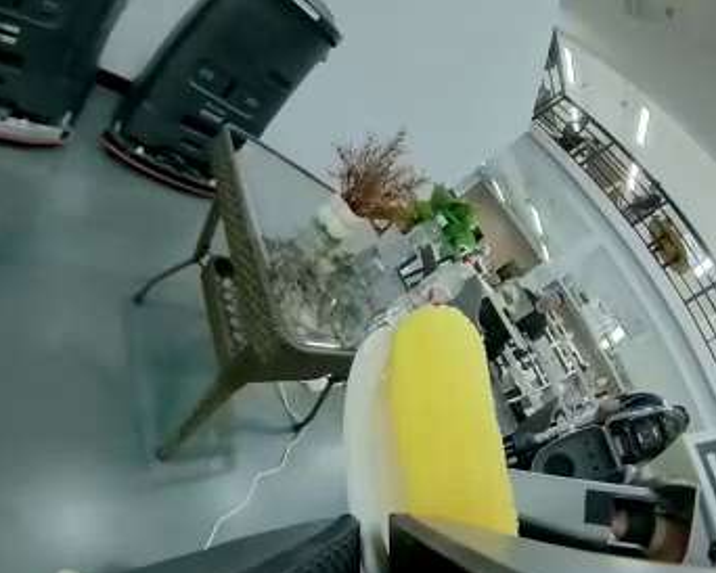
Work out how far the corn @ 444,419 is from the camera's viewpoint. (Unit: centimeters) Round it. 11 centimeters
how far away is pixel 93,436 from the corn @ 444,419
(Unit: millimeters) 921 millimeters
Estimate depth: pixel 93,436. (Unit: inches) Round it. 24 inches
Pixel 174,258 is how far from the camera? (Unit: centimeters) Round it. 122 centimeters
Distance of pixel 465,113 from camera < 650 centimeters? Yes
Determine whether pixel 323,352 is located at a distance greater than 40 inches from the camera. No
